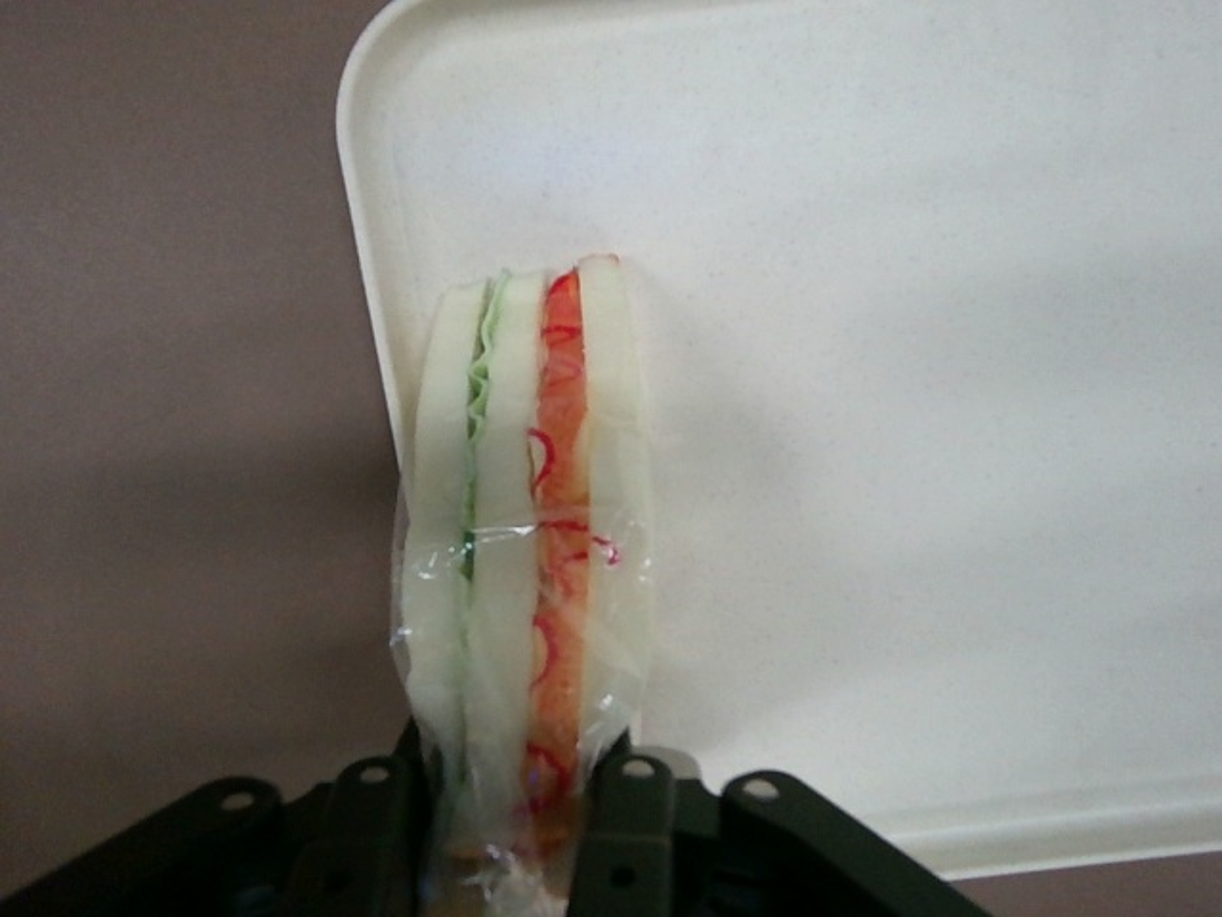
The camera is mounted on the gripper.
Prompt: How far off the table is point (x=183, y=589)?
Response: 0.0 inches

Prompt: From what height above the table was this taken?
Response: 8.2 inches

